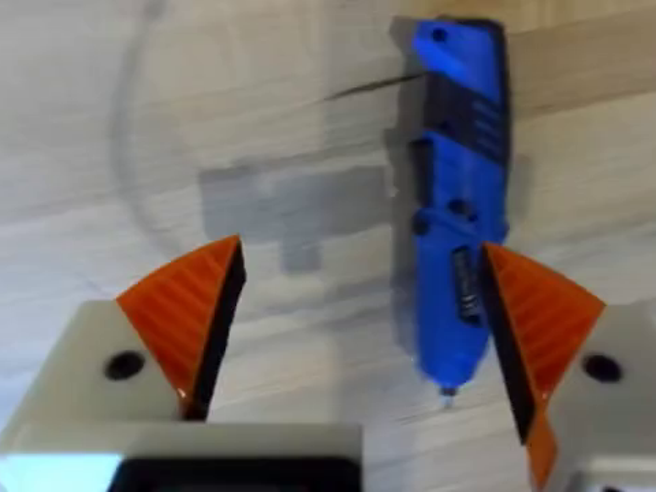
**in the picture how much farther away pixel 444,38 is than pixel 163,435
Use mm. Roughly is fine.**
Approx. 111 mm

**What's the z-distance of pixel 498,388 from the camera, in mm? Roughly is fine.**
Approx. 347 mm

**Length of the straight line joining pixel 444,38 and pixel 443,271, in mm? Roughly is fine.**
Approx. 116 mm

